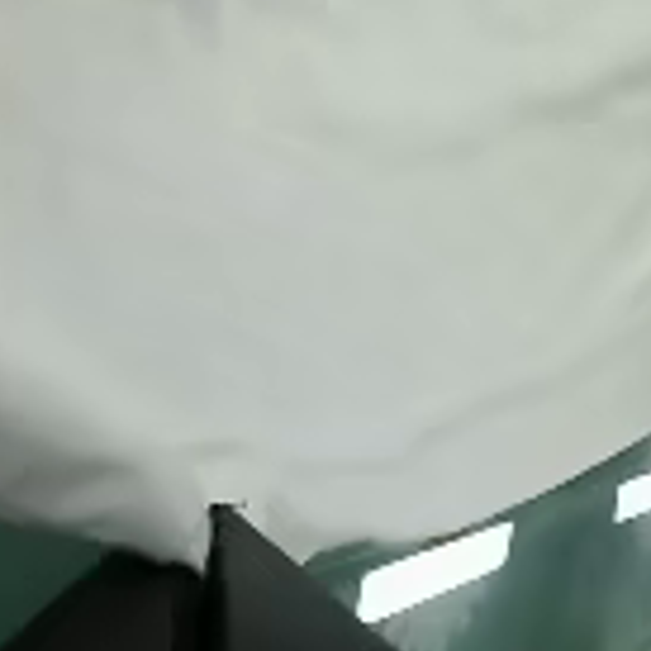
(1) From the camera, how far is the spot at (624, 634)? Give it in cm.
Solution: 70.1
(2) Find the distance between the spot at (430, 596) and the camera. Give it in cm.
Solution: 45.7
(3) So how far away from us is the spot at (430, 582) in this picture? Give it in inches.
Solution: 17.9
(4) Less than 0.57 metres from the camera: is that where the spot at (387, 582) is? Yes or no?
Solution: yes
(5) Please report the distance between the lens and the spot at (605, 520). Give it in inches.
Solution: 24.9
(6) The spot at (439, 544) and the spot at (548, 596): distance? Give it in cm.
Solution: 14.2
